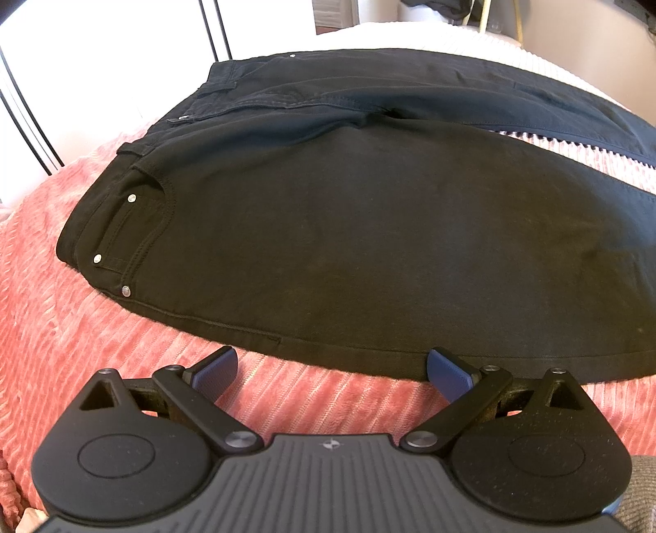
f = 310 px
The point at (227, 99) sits 12.2 inches from the camera.
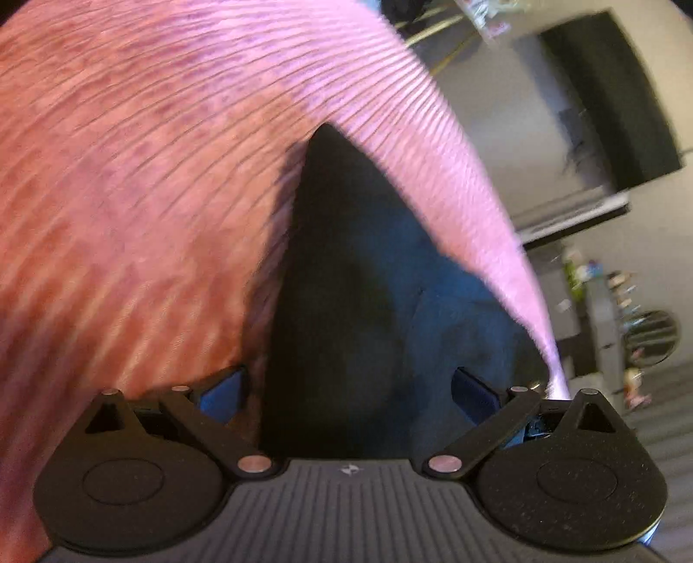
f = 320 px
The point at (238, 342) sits 5.2 inches from the camera.
